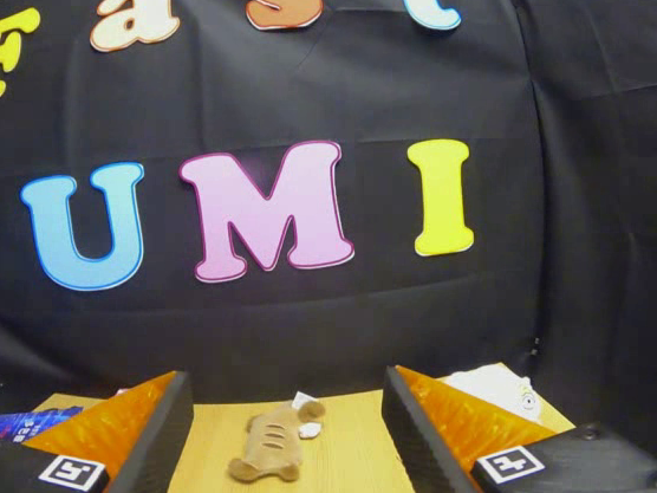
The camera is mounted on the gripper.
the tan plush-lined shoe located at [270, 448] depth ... 54.6cm.
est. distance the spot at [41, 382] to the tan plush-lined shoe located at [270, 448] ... 73.5cm.
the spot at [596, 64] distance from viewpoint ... 66.2cm.
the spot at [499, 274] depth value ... 93.0cm.
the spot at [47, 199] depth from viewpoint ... 72.4cm.
